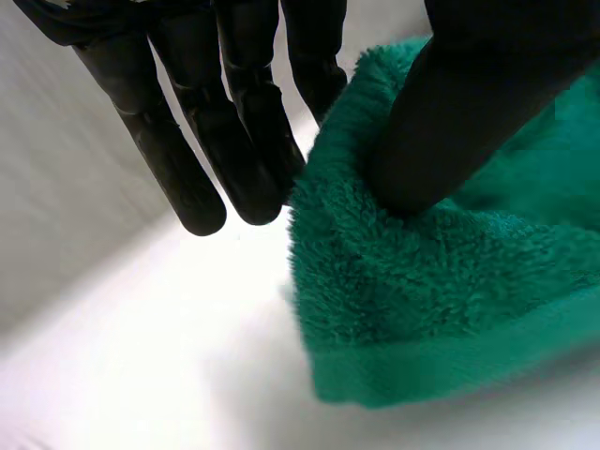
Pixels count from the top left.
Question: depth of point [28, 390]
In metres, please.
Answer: 0.330

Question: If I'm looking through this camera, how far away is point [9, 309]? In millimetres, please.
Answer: 507

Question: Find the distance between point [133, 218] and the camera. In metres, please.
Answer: 0.593

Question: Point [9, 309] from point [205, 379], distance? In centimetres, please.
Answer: 43.3

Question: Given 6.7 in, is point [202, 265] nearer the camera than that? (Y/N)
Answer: N

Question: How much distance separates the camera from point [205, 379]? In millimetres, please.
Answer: 242

